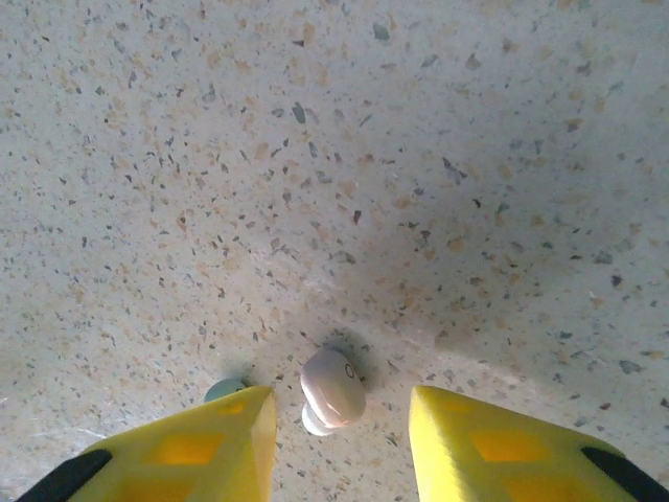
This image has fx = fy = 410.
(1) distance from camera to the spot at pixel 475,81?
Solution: 3.4in.
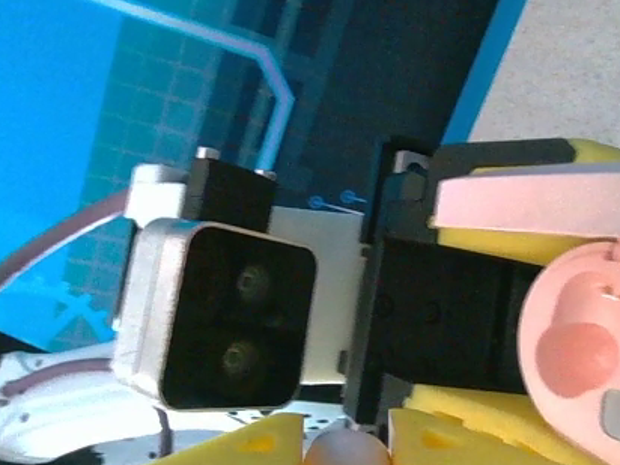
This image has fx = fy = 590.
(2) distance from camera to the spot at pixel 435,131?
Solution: 30.3in.
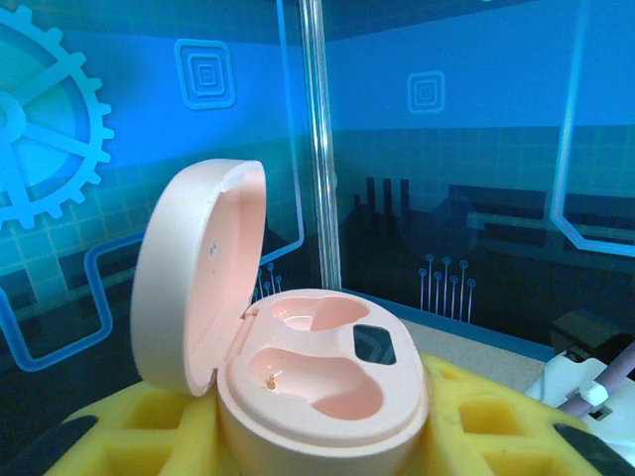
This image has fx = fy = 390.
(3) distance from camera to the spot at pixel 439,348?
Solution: 29.4in.
